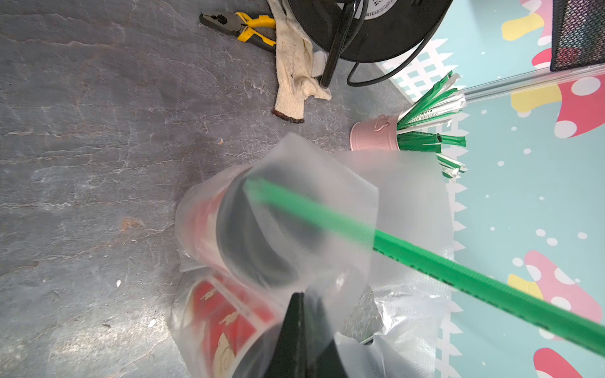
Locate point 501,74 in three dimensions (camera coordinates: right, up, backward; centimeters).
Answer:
(60.1, 32.5, -63.5)

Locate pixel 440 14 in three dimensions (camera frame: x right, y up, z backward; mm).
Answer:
(180, 213, -273)

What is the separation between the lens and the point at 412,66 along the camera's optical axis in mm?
660

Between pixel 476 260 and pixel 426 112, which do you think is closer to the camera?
pixel 426 112

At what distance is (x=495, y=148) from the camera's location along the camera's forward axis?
0.666 metres

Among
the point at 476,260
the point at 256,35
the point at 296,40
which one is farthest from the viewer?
the point at 476,260

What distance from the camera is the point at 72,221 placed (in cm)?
20.7

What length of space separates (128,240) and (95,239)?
0.087 feet

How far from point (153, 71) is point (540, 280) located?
93.0cm

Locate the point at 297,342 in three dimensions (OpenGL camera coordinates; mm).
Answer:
(-2, -45, -68)

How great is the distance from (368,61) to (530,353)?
2.621 feet

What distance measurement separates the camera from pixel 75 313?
210 millimetres

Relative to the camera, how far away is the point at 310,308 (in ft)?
0.269

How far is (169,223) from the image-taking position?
0.261 meters

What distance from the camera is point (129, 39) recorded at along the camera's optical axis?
232mm

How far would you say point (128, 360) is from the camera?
0.237 meters

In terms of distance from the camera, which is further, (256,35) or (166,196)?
(256,35)

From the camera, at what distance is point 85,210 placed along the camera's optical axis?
0.697 ft

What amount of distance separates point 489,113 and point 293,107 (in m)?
0.704

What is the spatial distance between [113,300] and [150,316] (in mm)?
42

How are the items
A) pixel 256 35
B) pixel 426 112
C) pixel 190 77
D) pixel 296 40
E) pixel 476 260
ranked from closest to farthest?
pixel 190 77, pixel 256 35, pixel 296 40, pixel 426 112, pixel 476 260

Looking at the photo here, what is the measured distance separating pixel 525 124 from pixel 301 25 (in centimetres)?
71.8

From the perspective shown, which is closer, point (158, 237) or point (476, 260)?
point (158, 237)
